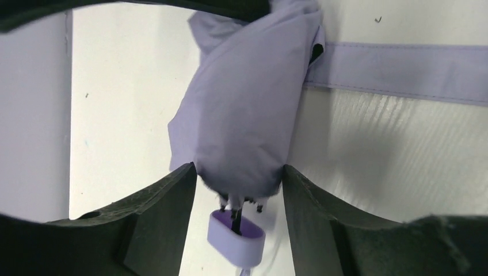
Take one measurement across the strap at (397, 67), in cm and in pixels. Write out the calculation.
Physical size ≈ 2.9 cm
Edges: (396, 95), (398, 44)
Apparent size = √((398 − 396)² + (95 − 44)²) = 51 px
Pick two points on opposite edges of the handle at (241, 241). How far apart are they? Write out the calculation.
Physical size ≈ 5.0 cm
Edges: (209, 220), (262, 256)
Apparent size = √((262 − 209)² + (256 − 220)²) = 64 px
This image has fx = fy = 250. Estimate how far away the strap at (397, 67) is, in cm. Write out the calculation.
Distance = focal length × physical size / apparent size = 250 × 2.9 / 51 = 14.2 cm
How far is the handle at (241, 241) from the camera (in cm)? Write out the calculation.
Distance = focal length × physical size / apparent size = 250 × 5.0 / 64 = 19.5 cm
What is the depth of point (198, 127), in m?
0.148
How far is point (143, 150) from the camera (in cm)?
32.5
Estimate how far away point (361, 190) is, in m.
0.164
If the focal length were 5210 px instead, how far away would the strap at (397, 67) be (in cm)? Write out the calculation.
Distance = focal length × physical size / apparent size = 5210 × 2.9 / 51 = 296.3 cm
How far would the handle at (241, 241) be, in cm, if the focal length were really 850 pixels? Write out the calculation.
Distance = focal length × physical size / apparent size = 850 × 5.0 / 64 = 66.4 cm
